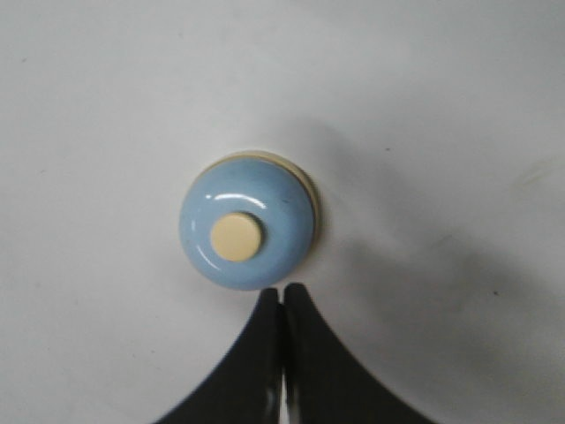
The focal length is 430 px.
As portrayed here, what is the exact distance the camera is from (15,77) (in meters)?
0.207

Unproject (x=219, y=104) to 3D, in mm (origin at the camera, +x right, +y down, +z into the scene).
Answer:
(-28, -45, 203)

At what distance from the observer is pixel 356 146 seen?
20.0cm

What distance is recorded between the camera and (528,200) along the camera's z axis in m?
0.199

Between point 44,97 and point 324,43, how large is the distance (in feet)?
0.439

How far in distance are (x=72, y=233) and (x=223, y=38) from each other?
120 millimetres

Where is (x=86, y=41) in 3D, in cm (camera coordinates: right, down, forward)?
(-8.9, -7.4, 20.2)

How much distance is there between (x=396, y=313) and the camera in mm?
212

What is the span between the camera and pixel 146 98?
20.5cm

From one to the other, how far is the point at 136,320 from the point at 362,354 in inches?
4.53

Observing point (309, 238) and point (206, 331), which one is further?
point (206, 331)

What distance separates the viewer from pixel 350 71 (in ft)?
0.642

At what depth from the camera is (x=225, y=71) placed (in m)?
0.200

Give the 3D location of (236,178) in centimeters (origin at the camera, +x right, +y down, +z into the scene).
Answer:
(-1.7, -0.9, 17.2)

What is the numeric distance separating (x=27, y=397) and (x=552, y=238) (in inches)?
10.86

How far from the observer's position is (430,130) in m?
0.197

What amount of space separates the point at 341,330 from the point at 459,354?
5.8 centimetres

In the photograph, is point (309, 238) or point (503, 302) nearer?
point (309, 238)

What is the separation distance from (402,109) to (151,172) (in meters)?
0.121

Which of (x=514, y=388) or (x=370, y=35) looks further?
(x=514, y=388)

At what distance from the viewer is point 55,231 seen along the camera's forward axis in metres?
0.218
